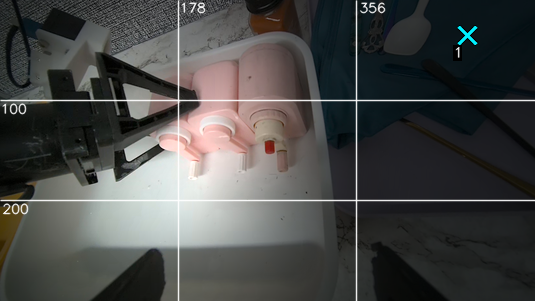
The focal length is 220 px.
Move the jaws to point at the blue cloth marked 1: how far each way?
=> Right 8.0 inches, up 3.1 inches.
